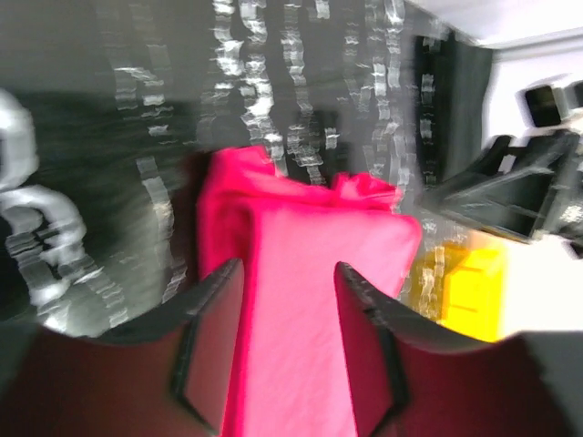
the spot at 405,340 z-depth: 66 mm
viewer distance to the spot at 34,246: 131 mm
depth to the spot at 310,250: 206 mm
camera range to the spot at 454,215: 304 mm
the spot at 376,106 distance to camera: 334 mm
